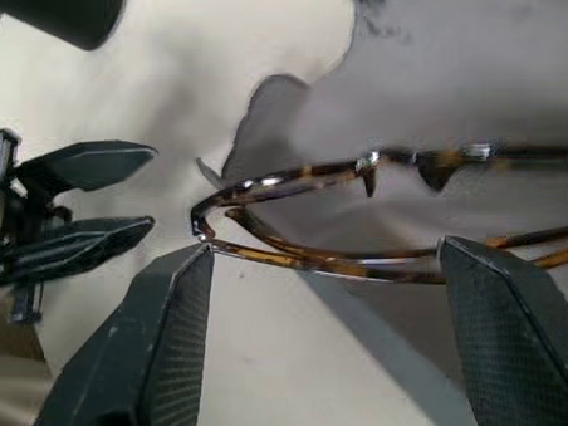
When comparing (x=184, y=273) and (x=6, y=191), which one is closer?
(x=184, y=273)

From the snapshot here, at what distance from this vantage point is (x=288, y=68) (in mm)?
229

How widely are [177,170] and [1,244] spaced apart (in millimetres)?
93

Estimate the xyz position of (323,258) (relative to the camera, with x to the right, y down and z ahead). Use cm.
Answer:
(1.3, 1.5, 16.3)

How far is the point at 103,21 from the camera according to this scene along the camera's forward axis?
0.362m

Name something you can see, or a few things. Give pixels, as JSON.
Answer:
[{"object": "glasses", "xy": [441, 169]}]

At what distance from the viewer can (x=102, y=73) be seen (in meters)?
0.361

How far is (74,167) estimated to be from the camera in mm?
237

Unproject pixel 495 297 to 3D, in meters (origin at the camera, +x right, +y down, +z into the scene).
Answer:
(0.033, 0.013, 0.076)

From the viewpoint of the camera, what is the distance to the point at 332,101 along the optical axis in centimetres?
20.0

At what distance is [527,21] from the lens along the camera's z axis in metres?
0.150

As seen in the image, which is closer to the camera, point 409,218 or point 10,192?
point 409,218

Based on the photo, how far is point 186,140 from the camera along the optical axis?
27.1cm

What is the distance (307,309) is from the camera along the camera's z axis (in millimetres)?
186

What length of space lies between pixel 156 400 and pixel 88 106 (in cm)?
34.3

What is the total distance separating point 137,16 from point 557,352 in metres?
0.352

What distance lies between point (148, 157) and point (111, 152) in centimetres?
1.8
